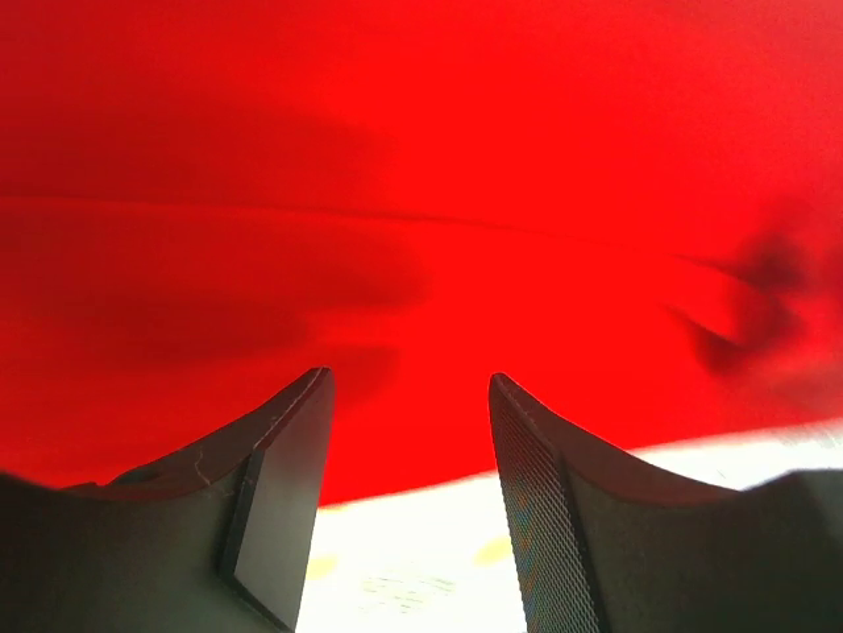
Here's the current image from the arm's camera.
Are my finger tips less than 7 cm off from the red cloth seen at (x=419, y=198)?
Answer: yes
